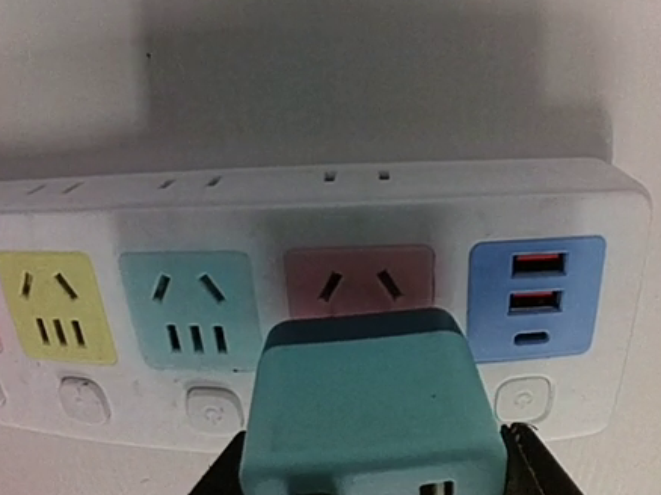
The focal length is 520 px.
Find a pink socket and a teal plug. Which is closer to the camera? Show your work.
Pink socket: at (361, 276), depth ≈ 11.8 cm
Teal plug: at (364, 426), depth ≈ 7.4 cm
Compare the depths: 7.4 < 11.8
Closer to the camera: teal plug
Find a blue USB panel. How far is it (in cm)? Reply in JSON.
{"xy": [536, 295], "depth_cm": 12.6}
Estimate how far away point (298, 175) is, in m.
0.13
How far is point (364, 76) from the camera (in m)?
0.14
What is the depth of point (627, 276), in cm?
12.3
